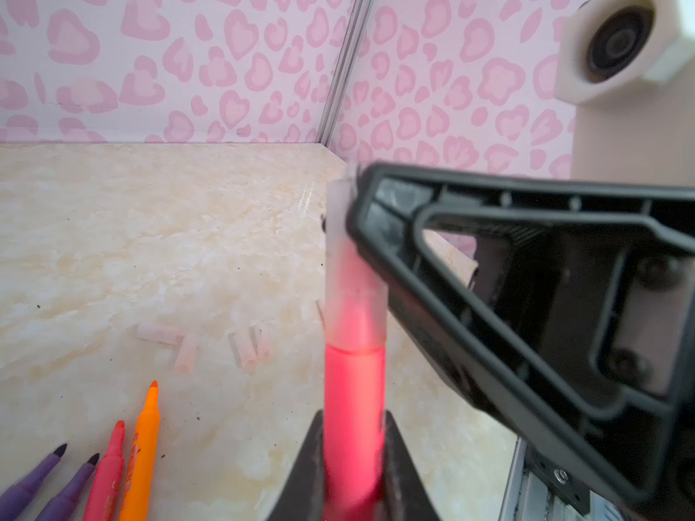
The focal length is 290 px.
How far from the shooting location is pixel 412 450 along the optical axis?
30.0cm

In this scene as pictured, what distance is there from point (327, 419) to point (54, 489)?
24.9cm

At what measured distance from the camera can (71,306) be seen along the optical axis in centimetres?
27.9

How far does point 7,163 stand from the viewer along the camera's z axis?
37.5 cm

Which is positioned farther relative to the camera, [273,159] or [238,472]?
[273,159]

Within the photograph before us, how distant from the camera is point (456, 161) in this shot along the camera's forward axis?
0.696m

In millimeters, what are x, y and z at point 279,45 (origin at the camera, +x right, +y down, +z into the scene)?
(-147, -437, 637)

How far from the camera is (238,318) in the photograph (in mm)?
335

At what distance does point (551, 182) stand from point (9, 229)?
1.548 ft

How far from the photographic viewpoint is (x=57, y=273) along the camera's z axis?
0.972 ft

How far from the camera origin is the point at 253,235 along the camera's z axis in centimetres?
44.9

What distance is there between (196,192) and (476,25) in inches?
24.96

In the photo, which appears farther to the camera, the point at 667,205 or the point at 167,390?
the point at 167,390

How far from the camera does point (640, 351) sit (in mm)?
65

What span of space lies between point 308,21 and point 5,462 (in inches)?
30.89

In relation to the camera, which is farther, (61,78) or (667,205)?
(61,78)

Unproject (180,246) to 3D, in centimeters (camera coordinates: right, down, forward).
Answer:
(-21.6, -1.7, 38.1)
